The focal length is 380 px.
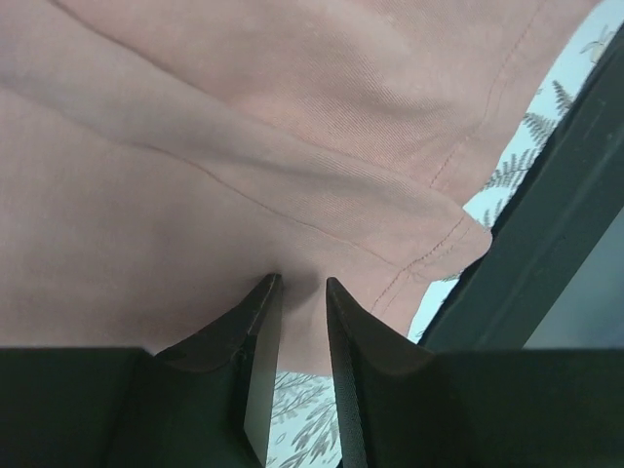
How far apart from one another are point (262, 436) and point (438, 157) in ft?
0.422

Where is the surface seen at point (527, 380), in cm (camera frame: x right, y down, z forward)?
(1.9, 1.2, 3.2)

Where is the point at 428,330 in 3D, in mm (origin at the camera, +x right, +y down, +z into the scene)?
(74, 55, 226)

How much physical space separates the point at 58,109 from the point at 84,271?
46 mm

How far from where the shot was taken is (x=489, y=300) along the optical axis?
0.809 feet

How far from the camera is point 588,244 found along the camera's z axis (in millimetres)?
281

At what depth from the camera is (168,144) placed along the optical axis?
0.362 feet

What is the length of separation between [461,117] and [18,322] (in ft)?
0.564

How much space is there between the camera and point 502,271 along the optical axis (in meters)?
0.237

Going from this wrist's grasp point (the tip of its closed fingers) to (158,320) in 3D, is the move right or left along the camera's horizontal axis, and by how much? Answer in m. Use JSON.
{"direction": "left", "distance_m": 0.049}

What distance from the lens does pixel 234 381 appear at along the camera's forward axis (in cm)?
5.2

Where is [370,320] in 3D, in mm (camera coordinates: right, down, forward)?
(17, 21, 97)

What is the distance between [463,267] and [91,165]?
0.584 ft

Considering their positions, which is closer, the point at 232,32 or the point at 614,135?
the point at 232,32

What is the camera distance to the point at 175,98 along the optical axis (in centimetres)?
10.4

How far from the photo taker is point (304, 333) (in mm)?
172

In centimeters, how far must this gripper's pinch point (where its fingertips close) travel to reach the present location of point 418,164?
7.0

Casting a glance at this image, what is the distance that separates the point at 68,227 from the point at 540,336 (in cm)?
34.8

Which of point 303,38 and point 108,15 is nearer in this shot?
point 108,15

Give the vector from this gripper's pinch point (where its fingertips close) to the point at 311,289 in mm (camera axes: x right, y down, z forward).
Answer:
(4, 4, 12)

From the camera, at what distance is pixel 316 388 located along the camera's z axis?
19.9 cm

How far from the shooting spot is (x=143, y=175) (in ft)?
0.364

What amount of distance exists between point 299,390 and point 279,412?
0.051 feet

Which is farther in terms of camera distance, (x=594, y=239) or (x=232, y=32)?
(x=594, y=239)

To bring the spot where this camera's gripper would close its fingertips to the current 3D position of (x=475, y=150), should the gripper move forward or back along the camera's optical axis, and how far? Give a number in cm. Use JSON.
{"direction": "forward", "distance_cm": 2.2}

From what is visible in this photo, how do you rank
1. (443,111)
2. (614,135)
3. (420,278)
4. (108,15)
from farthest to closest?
1. (614,135)
2. (420,278)
3. (443,111)
4. (108,15)

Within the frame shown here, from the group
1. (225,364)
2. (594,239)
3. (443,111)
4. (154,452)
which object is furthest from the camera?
(594,239)
